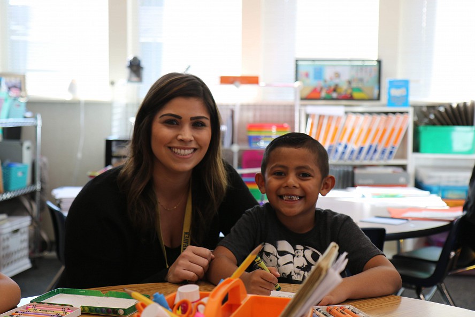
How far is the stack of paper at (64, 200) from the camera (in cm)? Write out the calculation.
Edge pixels: (51, 191), (80, 191)
Actual size ≈ 17.4 cm
Size in pixels = 80 − 51 = 29 px
Focal length ≈ 510 px
Depth = focal length × actual size / size in pixels = 510 × 17.4 / 29 = 306.0 cm
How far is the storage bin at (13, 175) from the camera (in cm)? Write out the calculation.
Edge pixels: (13, 162), (13, 190)
Actual size ≈ 21.4 cm
Size in pixels = 190 − 162 = 28 px
Depth = focal length × actual size / size in pixels = 510 × 21.4 / 28 = 389.8 cm
